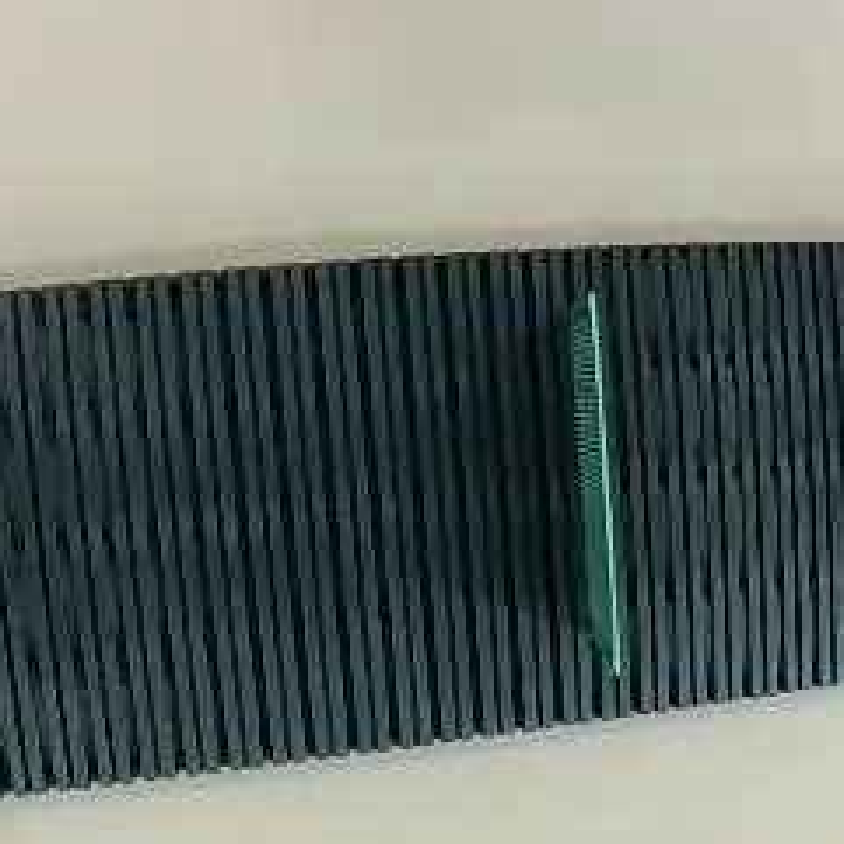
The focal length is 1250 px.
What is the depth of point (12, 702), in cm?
42.8
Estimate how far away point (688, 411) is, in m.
0.462
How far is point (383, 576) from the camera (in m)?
0.447
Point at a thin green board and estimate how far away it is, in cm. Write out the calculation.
Pixel: (583, 330)
Opposite edges: (585, 295), (606, 666)
Span in the image = √((606 − 585)² + (666 − 295)²) = 372 px
True span ≈ 12.7 cm
Depth = focal length × true span / span in the image = 1250 × 12.7 / 372 = 42.7 cm
